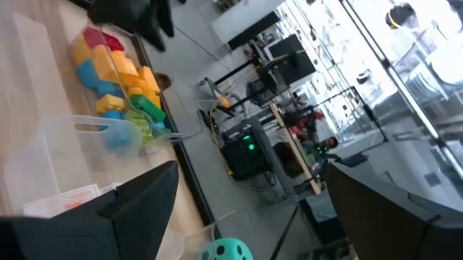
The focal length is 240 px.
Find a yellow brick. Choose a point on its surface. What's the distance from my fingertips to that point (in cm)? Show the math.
Where the fingertips would meet: at (254, 171), depth ≈ 10.9 cm
Yellow brick: at (110, 102), depth ≈ 39.4 cm
Ahead = object depth − fingertip depth = 39.4 − 10.9 = 28.5 cm
Right of the fingertips ≈ -21.4 cm
Down from the fingertips ≈ -6.7 cm
Straight-line distance = √(ahead² + right² + down²) = √(28.5² + (-21.4)² + (-6.7)²) = 36.3 cm
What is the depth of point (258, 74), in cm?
336.7
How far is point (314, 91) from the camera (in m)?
4.340
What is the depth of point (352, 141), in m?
4.130
